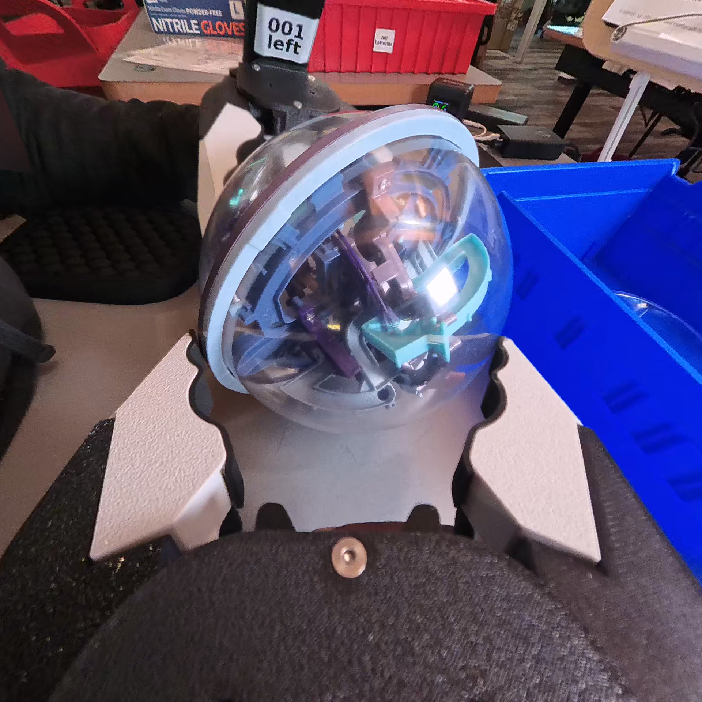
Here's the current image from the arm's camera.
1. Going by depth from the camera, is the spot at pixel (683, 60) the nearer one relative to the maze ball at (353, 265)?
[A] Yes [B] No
B
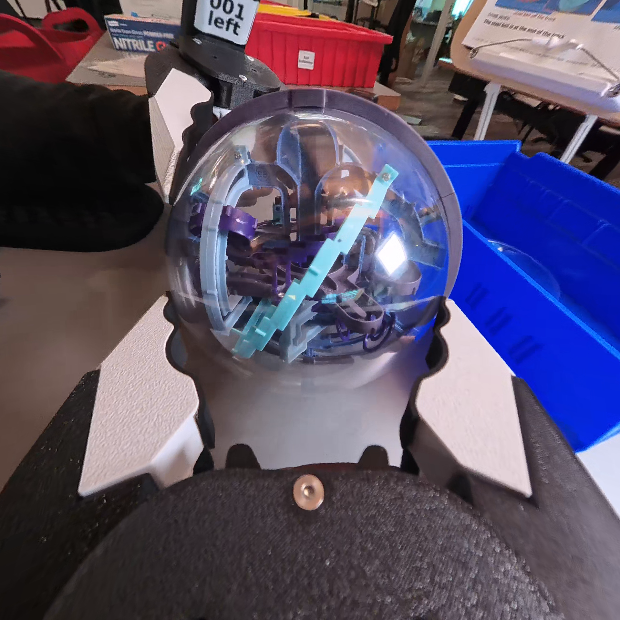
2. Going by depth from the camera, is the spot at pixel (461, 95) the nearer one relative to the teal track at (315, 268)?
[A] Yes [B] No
B
